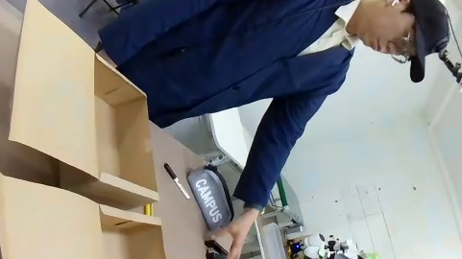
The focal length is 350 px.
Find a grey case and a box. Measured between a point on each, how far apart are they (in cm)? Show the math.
Grey case: pixel (208, 187), depth: about 107.3 cm
Box: pixel (79, 111), depth: about 46.6 cm
Gap across the image: about 18.5 cm
Depth gap = 107.3 - 46.6 = 60.7 cm
Straight-line distance = sqrt(gap across the image^2 + depth gap^2) = sqrt(18.5^2 + 60.7^2) = 63.5 cm
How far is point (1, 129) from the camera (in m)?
0.41
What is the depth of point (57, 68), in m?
0.42
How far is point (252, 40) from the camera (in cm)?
77.2
